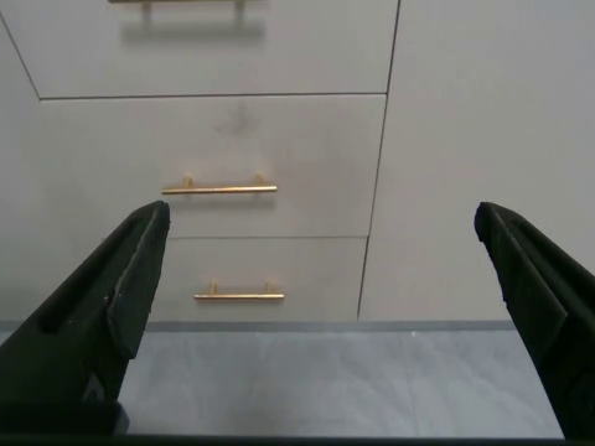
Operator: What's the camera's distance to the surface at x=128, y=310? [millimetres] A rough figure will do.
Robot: about 98mm
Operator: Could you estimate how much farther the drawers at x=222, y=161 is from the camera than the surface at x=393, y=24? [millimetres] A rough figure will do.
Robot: about 118mm
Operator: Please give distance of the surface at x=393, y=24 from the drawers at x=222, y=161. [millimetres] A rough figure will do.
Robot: about 260mm
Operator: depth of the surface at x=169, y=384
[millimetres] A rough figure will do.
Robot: about 732mm
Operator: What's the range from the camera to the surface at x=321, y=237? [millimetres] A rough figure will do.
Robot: about 629mm
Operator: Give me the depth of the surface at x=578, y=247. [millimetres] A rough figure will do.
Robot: about 657mm
